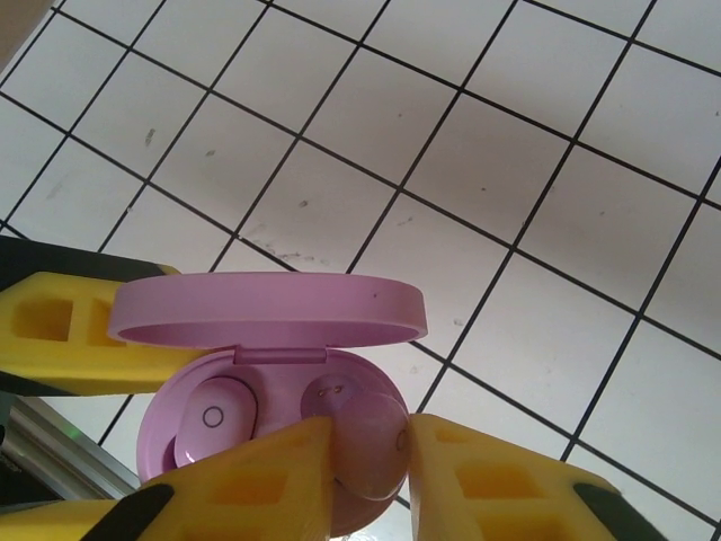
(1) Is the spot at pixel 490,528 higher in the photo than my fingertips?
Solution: No.
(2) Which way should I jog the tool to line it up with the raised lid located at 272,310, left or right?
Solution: Left, no doubt.
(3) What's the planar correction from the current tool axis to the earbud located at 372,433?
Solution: About 0.0 inches to the right and 0.3 inches up.
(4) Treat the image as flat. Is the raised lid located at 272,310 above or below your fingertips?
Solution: The raised lid located at 272,310 appears above the fingertips in the image.
